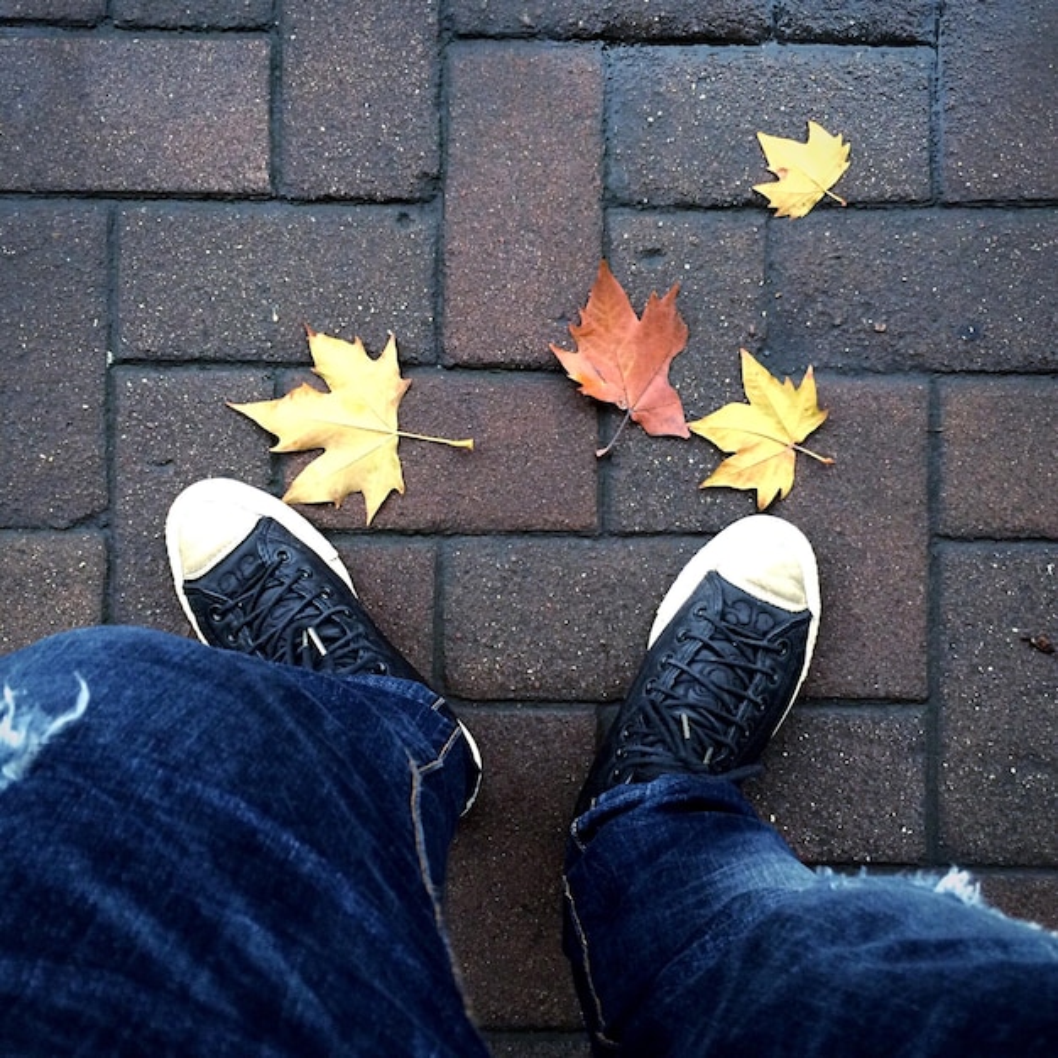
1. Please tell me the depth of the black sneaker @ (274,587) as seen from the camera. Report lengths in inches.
Its depth is about 38.9 inches.
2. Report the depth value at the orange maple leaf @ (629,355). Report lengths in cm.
The camera is 98.0 centimeters from the orange maple leaf @ (629,355).
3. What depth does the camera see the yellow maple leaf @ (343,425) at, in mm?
Approximately 984 millimeters.
